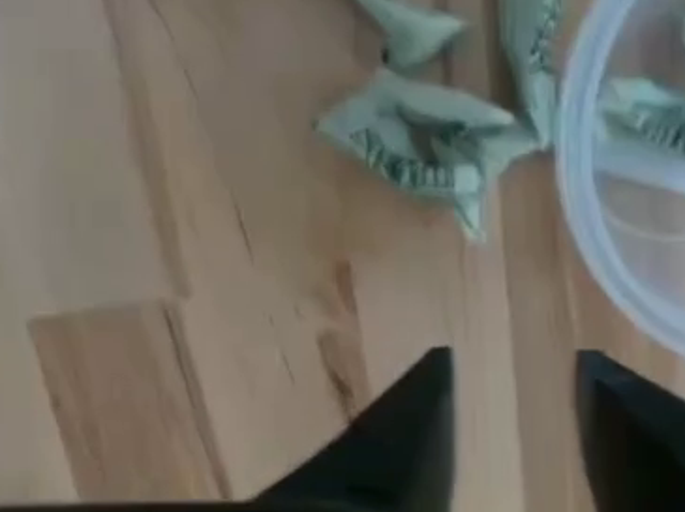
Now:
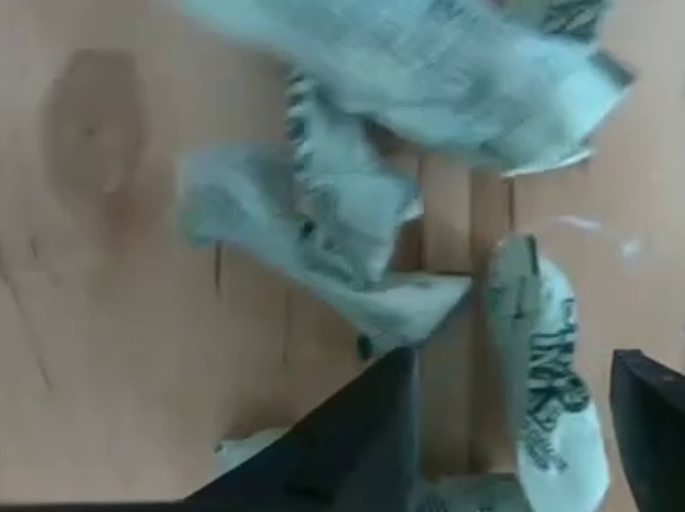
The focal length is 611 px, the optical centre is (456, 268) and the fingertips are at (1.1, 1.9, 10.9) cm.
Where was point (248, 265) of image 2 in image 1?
out of view
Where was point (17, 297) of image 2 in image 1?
[168, 28]
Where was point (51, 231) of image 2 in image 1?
out of view
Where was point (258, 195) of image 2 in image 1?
out of view
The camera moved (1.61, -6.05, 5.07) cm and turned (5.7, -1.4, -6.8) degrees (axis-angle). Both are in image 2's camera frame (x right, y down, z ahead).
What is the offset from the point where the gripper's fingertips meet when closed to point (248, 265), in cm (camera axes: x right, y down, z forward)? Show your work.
Match in image 1: out of view, so can't triangulate
Depth by eye ≈ 11.1 cm
Right of the camera = (x - centre x) × depth / focal length = (248 - 456) × 11.1 / 611 = -3.8 cm
Down from the camera = (y - centre y) × depth / focal length = (265 - 268) × 11.1 / 611 = -0.1 cm
From the fingertips = (right, down, depth) - fingertips = (-3.8, -0.1, 11.1) - (1.1, 1.9, 10.9) = (-4.9, -2.0, 0.2) cm
If I closed now, would that point be between the fingertips? maybe
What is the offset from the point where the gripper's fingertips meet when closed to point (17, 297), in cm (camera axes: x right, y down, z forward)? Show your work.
Match in image 1: (168, 28)
Lens distortion: small
With the camera's turn undone = (168, 28) rotated by (-5.7, 1.4, 6.8) degrees = (221, 68)
Parallax in y = 68 - 297 = -229 px
Pixels from centre = 68 - 268 = -200 px
Depth = (focal length × move down - pixels from centre × move ahead) / parallax = (611 × (-6.05) - (-200) × 5.07) / (-229) = (-3696.55 - (-1014)) / (-229) = -2682.55 / (-229) = 11.7 cm
Right of the camera = (x - centre x) × depth / focal length = (17 - 456) × 11.7 / 611 = -8.4 cm
Down from the camera = (y - centre y) × depth / focal length = (297 - 268) × 11.7 / 611 = 0.6 cm
From the fingertips = (right, down, depth) - fingertips = (-8.4, 0.6, 11.7) - (1.1, 1.9, 10.9) = (-9.5, -1.3, 0.8) cm
If I closed now, would that point be between the fingertips? no
